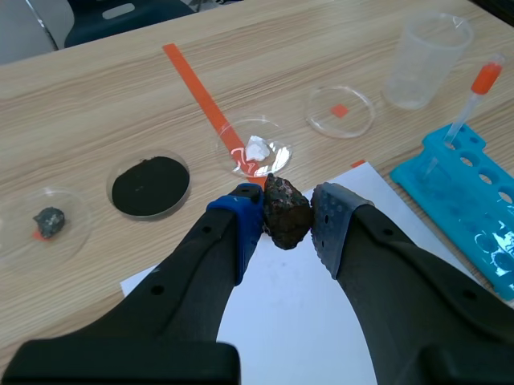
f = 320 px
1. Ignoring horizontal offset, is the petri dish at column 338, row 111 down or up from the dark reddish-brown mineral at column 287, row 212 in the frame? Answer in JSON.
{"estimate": "up"}
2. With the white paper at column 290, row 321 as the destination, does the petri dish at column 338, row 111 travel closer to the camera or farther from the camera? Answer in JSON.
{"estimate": "closer"}
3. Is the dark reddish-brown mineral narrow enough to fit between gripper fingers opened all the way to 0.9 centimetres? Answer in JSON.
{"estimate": false}
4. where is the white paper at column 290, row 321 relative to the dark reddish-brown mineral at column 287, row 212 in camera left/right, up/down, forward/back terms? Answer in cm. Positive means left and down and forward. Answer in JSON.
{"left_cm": -1.5, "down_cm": 10.3, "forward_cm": 14.2}
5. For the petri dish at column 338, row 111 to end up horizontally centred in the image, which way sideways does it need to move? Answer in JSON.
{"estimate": "left"}
